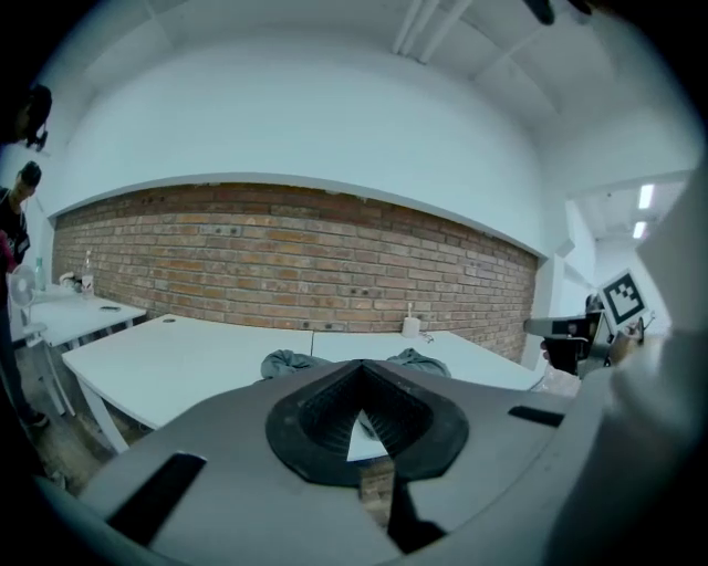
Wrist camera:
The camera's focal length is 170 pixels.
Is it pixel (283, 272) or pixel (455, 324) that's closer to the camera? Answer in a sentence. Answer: Depth-wise, of pixel (283, 272) and pixel (455, 324), the nearer is pixel (283, 272).
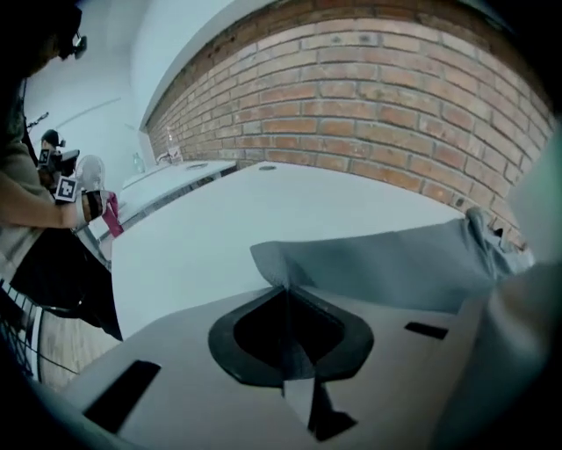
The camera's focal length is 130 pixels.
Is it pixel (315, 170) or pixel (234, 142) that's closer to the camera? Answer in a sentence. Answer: Depth-wise, of pixel (315, 170) and pixel (234, 142), the nearer is pixel (315, 170).
